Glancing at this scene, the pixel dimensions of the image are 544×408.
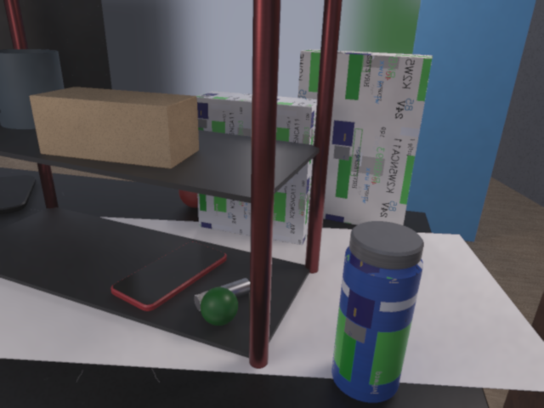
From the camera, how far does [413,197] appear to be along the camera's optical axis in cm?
254.8

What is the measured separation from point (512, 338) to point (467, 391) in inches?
4.21

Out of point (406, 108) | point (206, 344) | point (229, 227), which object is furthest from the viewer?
point (229, 227)

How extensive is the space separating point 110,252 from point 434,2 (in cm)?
218.2

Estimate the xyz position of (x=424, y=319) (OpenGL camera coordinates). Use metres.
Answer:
(0.173, -0.131, -0.470)

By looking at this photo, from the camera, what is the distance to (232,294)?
0.43 meters

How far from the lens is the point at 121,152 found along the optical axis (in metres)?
0.40

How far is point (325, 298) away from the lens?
49.9 cm

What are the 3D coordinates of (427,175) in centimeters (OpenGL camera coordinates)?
(93.0, 17.1, -247.9)

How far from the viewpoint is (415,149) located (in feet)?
2.00

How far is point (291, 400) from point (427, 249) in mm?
350

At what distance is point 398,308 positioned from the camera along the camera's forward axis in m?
0.32

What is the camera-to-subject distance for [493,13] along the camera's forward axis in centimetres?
209.6

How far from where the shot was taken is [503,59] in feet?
7.11

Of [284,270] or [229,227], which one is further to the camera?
[229,227]

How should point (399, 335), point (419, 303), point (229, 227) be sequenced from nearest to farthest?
point (399, 335) < point (419, 303) < point (229, 227)

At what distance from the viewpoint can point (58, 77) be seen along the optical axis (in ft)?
1.74

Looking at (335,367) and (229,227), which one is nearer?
(335,367)

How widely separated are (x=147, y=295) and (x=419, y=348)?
30.1 centimetres

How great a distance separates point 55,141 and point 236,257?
266 millimetres

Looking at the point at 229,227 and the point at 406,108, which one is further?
the point at 229,227

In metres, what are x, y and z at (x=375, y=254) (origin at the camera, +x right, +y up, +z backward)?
(0.076, -0.037, -0.305)

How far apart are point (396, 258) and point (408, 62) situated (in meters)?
0.37
